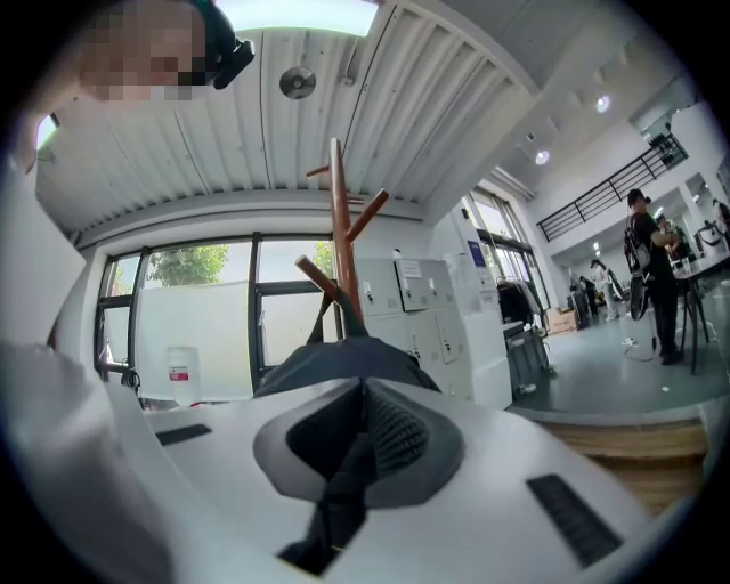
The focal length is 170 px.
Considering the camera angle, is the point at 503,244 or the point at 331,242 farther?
the point at 503,244

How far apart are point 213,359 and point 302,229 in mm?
1735

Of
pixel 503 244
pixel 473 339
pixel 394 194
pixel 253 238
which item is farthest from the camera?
pixel 503 244

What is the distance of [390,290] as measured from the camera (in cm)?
128.0

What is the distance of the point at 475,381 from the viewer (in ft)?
4.172

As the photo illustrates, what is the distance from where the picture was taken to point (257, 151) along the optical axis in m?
1.134

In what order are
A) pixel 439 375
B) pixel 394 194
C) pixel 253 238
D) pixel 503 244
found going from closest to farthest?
pixel 439 375 < pixel 253 238 < pixel 394 194 < pixel 503 244

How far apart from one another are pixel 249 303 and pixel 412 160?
227.6 cm

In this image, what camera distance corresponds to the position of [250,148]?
1.089 meters

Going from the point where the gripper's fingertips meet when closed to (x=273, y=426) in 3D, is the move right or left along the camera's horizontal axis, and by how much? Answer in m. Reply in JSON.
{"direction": "left", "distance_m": 0.039}

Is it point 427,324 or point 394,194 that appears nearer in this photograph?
point 427,324

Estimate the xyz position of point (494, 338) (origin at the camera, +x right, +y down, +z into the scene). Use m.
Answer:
(1.263, 0.448, 1.457)

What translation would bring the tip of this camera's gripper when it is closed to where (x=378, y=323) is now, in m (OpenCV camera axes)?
(0.081, 0.156, 1.072)

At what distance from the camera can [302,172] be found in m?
1.513

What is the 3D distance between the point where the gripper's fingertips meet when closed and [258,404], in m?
0.061

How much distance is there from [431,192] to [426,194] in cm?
8.3

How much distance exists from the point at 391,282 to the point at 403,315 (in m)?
0.265

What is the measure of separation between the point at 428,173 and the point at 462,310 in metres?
1.615

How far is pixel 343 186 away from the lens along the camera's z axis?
308 mm

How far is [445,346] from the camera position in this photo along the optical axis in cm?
129.2

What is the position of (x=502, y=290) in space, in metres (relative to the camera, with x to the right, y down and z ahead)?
(2.241, -0.049, 2.430)

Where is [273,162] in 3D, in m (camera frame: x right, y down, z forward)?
(-0.910, -1.264, 1.301)

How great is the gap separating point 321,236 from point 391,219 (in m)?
0.938

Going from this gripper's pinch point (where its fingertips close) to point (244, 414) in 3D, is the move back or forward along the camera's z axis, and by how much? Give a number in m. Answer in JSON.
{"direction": "back", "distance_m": 0.039}

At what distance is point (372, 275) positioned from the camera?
50.06 inches

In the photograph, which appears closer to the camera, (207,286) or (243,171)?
(243,171)

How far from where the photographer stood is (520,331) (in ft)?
6.039
